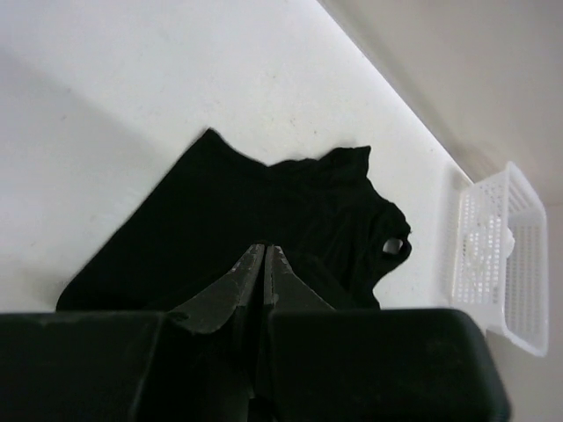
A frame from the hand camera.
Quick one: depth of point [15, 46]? 0.267 meters
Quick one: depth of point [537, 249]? 0.785 meters
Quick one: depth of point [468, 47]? 0.547 meters
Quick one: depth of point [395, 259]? 0.551 meters
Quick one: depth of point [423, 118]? 0.697 meters
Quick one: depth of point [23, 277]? 0.255 meters
